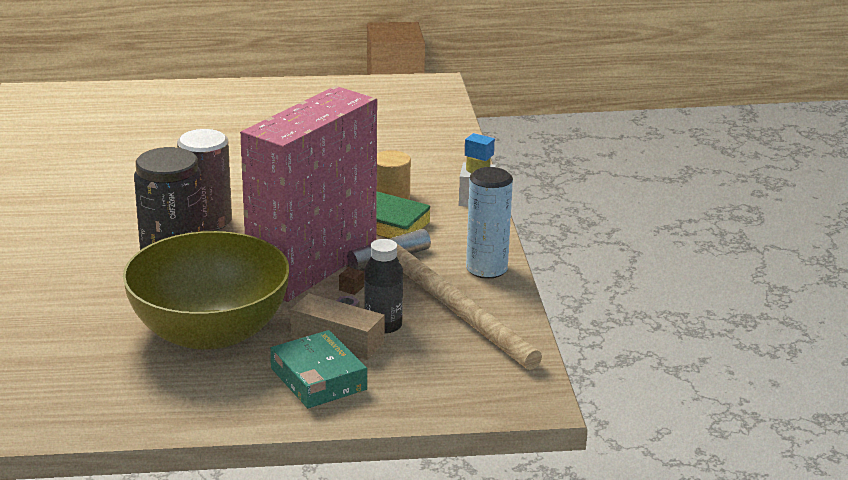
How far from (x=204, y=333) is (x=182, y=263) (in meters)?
0.169

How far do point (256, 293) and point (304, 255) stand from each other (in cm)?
7.6

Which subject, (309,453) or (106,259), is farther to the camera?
(106,259)

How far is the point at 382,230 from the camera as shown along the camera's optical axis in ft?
6.251

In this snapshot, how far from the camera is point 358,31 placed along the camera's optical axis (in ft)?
14.389

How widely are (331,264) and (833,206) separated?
8.600 ft

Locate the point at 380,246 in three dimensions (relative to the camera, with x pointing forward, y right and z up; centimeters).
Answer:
(166.9, -5.0, -0.7)

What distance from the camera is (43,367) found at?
162.7 cm

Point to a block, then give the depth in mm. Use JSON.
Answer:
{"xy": [479, 147], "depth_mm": 1961}

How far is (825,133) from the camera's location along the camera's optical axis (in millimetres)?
4542

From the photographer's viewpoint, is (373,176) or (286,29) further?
(286,29)

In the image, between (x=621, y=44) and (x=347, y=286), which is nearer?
(x=347, y=286)

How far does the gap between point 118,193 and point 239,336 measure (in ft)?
1.534

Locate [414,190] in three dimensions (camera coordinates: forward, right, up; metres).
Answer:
(2.032, -0.013, 0.069)

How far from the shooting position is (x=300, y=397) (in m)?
1.576

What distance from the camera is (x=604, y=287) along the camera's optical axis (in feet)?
12.068

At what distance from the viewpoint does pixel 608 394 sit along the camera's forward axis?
3.262 m

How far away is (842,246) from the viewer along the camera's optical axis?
3896mm

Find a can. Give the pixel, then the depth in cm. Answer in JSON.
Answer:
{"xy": [212, 174], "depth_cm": 187.2}
